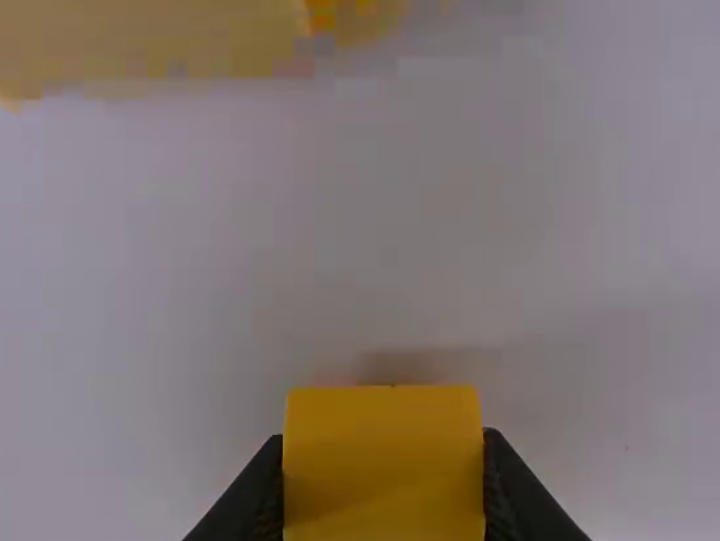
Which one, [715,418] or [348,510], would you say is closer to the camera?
[348,510]

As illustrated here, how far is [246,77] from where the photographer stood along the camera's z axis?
76mm

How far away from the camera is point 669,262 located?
0.09m

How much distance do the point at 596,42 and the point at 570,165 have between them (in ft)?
0.06

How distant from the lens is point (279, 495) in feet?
0.26

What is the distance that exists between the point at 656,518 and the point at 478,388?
0.196 ft

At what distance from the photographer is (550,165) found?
81 millimetres

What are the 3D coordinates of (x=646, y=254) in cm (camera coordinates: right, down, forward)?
(5.0, -0.3, 8.7)

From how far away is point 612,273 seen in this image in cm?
8.9

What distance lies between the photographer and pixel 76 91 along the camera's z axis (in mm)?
77

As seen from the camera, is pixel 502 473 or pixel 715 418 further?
pixel 715 418

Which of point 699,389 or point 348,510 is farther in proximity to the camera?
point 699,389

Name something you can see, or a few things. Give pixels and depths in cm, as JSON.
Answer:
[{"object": "block", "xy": [385, 477], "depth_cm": 7.9}]

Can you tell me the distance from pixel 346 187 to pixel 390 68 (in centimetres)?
1.9

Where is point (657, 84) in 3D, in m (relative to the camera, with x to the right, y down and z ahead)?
(0.045, -0.028, 0.075)

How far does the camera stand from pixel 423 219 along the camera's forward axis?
85 millimetres

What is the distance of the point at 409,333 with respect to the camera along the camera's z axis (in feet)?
0.31

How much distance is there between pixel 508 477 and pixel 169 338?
64 millimetres
